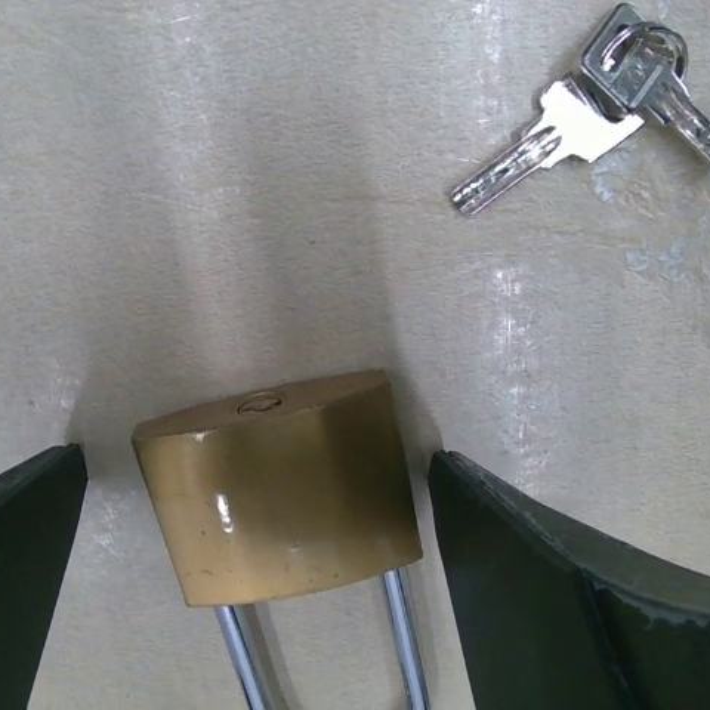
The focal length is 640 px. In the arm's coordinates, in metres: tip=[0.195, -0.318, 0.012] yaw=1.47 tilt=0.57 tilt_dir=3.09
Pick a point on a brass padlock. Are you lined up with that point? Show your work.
Brass padlock: pixel (272, 465)
Spot straight below the gripper: (255, 464)
Gap right in the picture ≈ 0.005 m
Gap up in the picture ≈ 0.007 m
Picture right, in the arm's axes = (cos(yaw), sin(yaw)) = (cos(1.47), sin(1.47)) = (0.101, 0.995)
Picture up, in the arm's axes = (-sin(yaw), cos(yaw)) = (-0.995, 0.101)
Move = gap right · picture right + gap up · picture up = 0.005 · (0.101, 0.995) + 0.007 · (-0.995, 0.101) = (-0.006, 0.006) m
New position = tip + move = (0.195, -0.318) + (-0.006, 0.006) = (0.189, -0.312) m
Length of the move = √((-0.006)² + 0.006²) = 0.008 m
Lined up (within 0.02 m)? 0.008 < 0.02, so yes
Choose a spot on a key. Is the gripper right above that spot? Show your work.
Key: pixel (573, 132)
Spot straight below the gripper: (255, 464)
Gap right in the picture ≈ 0.065 m
Gap up in the picture ≈ 0.074 m
Picture right, in the arm's axes = (cos(yaw), sin(yaw)) = (cos(1.47), sin(1.47)) = (0.101, 0.995)
Picture up, in the arm's axes = (-sin(yaw), cos(yaw)) = (-0.995, 0.101)
Move = gap right · picture right + gap up · picture up = 0.065 · (0.101, 0.995) + 0.074 · (-0.995, 0.101) = (-0.067, 0.072) m
New position = tip + move = (0.195, -0.318) + (-0.067, 0.072) = (0.128, -0.246) m
Length of the move = √((-0.067)² + 0.072²) = 0.098 m
Lined up (within 0.02 m)? 0.098 ≥ 0.02, so no
